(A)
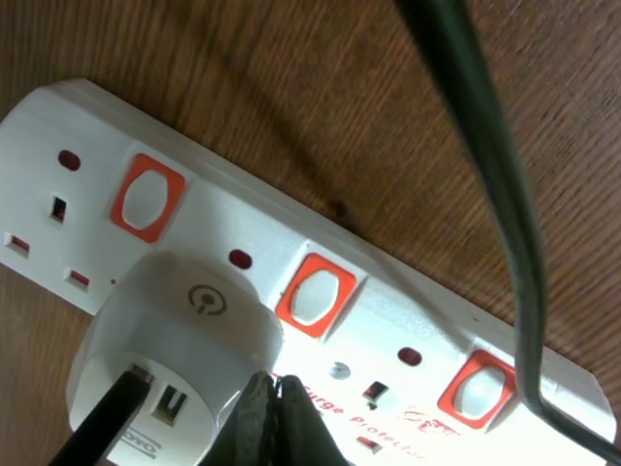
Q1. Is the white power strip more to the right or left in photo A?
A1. left

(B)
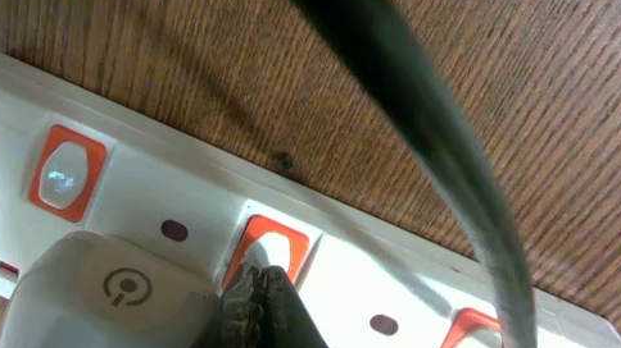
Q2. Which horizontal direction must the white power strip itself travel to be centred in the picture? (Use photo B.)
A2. right

